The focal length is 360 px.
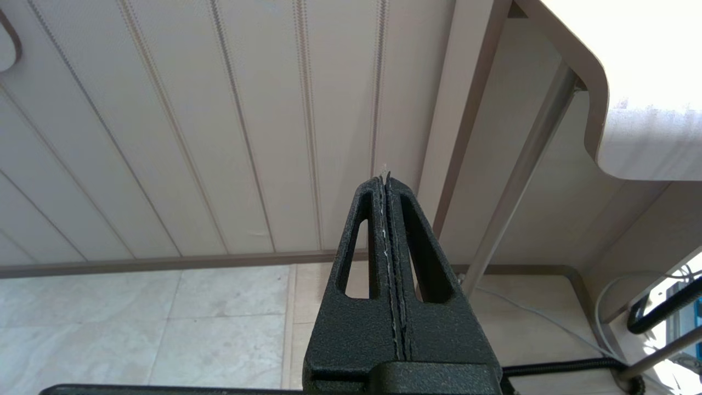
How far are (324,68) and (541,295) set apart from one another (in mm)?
791

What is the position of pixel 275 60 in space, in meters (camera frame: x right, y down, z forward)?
(-0.126, -0.232, 0.573)

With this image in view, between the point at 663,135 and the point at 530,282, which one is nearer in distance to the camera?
the point at 663,135

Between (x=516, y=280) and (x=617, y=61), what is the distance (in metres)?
0.843

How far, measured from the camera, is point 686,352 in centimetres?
83.3

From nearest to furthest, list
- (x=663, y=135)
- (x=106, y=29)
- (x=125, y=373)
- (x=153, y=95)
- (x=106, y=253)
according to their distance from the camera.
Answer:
(x=663, y=135)
(x=106, y=29)
(x=153, y=95)
(x=125, y=373)
(x=106, y=253)

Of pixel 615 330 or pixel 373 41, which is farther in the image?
pixel 615 330

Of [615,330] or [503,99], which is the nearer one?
[503,99]

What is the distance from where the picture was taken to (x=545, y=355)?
83.8cm

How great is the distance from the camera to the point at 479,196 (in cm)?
76.6

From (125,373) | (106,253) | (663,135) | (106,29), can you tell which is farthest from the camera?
(106,253)

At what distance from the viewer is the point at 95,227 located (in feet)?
2.747

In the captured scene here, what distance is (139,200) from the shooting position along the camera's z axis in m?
0.780

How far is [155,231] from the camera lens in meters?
0.858

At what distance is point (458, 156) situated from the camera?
550mm

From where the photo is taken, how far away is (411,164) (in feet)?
2.448

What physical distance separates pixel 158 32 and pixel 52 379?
811 mm

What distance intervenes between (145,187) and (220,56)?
0.360 m

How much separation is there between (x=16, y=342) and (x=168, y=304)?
352mm

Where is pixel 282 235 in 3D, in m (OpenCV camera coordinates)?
(-0.179, 0.078, 0.898)

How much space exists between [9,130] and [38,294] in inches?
19.96

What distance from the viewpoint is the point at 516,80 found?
0.565m

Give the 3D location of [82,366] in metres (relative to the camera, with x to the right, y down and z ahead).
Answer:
(-0.619, 0.368, 0.806)
